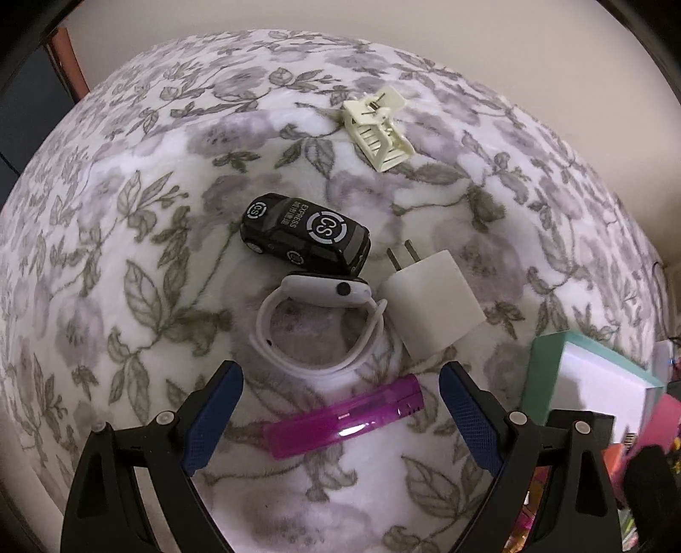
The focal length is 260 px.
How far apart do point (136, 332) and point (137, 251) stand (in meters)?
0.06

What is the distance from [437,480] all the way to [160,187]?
0.27 m

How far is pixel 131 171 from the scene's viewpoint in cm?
15.8

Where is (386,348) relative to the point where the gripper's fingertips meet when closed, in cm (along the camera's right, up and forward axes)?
(2.5, 0.5, 0.3)

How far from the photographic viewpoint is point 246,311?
0.441ft

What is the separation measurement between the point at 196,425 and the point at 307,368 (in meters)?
0.06

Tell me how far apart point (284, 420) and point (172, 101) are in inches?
13.07

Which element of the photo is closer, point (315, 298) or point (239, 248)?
point (315, 298)

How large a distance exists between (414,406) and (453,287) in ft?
0.20

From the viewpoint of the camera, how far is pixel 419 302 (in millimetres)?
116

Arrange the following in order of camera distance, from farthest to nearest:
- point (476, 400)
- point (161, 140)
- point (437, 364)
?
point (161, 140), point (437, 364), point (476, 400)

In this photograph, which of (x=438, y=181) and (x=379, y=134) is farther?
(x=438, y=181)

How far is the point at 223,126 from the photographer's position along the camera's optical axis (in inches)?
6.50

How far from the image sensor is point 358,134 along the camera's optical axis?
164 mm

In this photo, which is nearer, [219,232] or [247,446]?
[247,446]

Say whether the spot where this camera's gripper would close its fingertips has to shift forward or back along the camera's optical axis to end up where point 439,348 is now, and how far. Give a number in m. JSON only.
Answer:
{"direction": "back", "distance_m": 0.021}

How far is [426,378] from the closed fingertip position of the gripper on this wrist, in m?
0.05

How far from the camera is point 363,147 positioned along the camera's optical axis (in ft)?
0.54

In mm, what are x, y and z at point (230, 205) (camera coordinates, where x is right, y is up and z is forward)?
(-71, 56, 152)

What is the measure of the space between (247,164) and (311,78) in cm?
13.9

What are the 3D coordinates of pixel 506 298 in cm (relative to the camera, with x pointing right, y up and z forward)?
(10.9, -0.4, 14.6)

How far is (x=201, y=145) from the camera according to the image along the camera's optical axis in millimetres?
166

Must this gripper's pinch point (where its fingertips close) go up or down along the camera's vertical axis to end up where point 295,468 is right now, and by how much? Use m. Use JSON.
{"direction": "down", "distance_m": 0.057}

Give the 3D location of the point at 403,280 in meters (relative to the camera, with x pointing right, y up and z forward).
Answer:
(0.030, 0.005, 0.118)

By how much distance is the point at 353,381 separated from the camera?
0.13 m

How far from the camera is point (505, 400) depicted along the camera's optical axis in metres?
0.13

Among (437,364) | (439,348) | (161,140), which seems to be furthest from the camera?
(161,140)
